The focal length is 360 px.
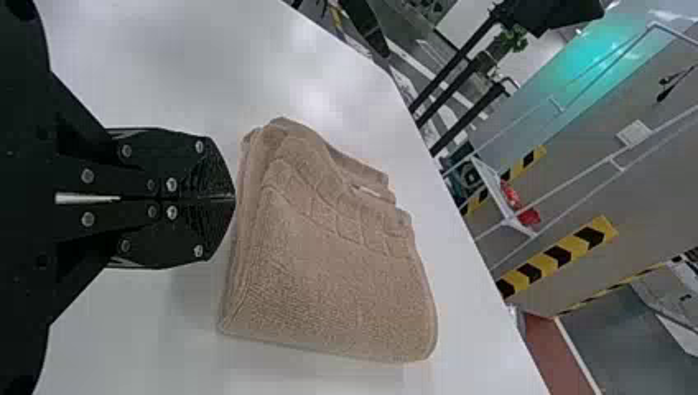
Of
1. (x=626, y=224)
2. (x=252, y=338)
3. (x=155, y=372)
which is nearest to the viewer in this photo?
(x=155, y=372)

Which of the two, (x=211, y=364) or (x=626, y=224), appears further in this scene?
(x=626, y=224)

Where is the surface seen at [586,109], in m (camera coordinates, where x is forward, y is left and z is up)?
(2.134, -1.400, 0.522)

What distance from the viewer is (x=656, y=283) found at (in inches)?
211.91

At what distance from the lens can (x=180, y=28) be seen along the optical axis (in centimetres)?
45.5

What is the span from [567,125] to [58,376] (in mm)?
2558

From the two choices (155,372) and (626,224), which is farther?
(626,224)

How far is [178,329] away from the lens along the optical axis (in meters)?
0.227

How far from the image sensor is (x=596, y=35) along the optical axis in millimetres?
2297

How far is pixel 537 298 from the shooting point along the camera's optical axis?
233.3cm

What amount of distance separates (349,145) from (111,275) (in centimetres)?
36.9

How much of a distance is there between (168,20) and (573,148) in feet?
7.492

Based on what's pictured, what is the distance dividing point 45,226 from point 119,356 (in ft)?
0.416

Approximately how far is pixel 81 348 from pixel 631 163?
2.166 meters

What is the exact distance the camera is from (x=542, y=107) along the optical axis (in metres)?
2.387

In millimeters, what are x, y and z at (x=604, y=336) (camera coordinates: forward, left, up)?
(3220, -2279, -1280)

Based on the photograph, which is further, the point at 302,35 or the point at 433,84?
the point at 433,84

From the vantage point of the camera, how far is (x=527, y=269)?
2111 millimetres

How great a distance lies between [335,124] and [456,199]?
7.869ft

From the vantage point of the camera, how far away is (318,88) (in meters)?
0.601

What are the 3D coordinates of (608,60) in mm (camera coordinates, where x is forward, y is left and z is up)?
(2147, -1540, 825)

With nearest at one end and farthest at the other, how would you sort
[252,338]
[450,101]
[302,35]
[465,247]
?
[252,338] < [465,247] < [302,35] < [450,101]

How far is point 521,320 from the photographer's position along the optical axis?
6.614ft
